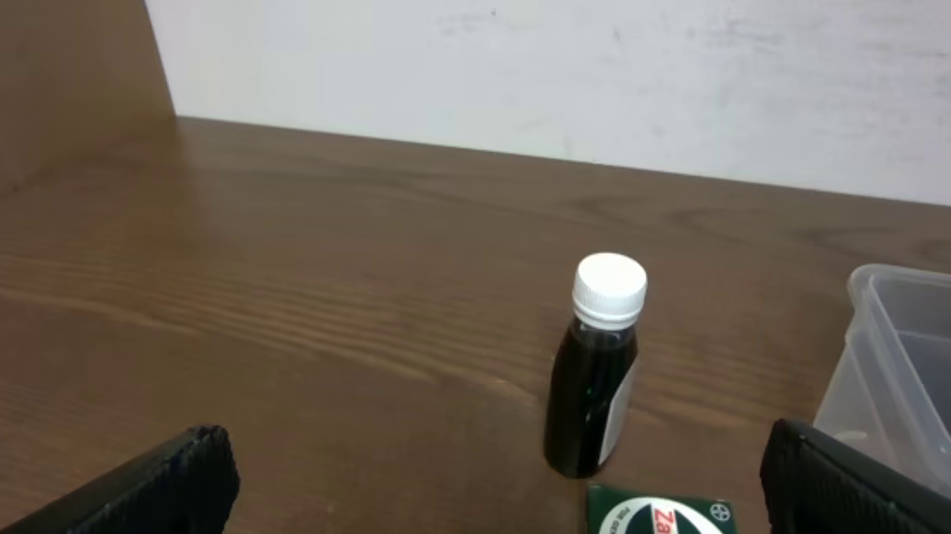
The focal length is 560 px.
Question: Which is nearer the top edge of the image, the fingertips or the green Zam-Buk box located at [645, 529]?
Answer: The fingertips are closer to the top edge than the green Zam-Buk box located at [645, 529].

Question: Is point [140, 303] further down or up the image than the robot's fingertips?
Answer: Point [140, 303] is further up in the image.

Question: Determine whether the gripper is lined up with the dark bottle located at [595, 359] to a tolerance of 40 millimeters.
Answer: no

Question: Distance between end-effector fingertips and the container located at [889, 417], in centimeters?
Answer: 19 centimeters away.

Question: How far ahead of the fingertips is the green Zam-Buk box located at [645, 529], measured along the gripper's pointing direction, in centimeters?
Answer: 8 centimeters forward.

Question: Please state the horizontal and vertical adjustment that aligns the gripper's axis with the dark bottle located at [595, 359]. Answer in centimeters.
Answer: Shift 5 centimeters to the right and 8 centimeters down.

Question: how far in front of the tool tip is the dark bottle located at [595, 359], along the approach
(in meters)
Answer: Approximately 0.13 meters.

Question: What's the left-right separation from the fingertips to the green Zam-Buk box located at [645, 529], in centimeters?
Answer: 7 centimeters to the right or so.

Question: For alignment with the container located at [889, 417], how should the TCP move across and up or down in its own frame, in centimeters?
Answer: The in-plane displacement from the gripper axis to the container located at [889, 417] amounts to 15 centimeters to the right and 7 centimeters down.

